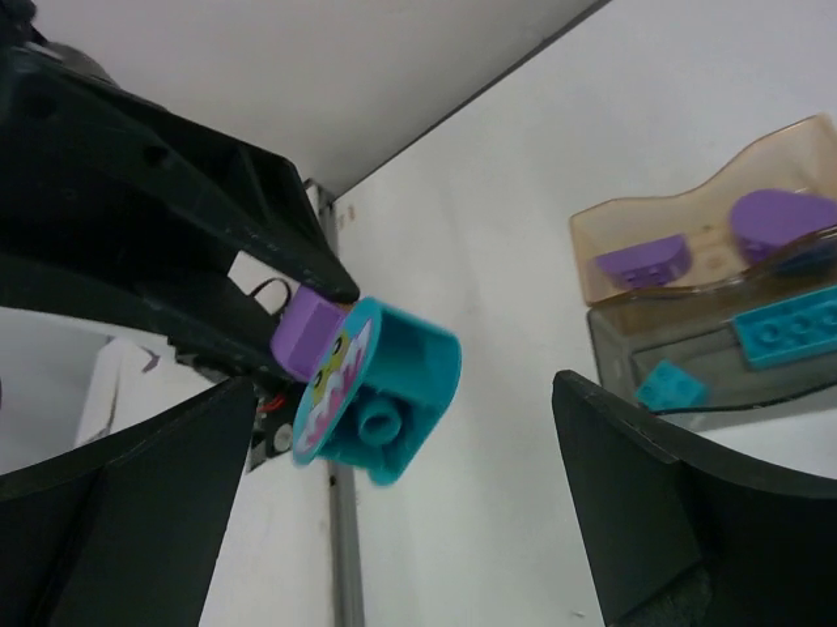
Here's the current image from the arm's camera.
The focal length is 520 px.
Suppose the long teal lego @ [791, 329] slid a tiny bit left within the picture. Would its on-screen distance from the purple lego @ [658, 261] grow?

no

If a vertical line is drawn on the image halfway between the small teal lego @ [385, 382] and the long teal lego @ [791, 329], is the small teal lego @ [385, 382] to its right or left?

left

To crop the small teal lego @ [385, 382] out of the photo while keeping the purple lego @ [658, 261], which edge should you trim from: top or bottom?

bottom

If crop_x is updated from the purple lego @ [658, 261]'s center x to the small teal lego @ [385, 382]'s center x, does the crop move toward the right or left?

left

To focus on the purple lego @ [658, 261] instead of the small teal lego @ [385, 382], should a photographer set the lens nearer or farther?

farther

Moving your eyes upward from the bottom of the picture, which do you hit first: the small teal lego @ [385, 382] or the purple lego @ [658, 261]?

the small teal lego

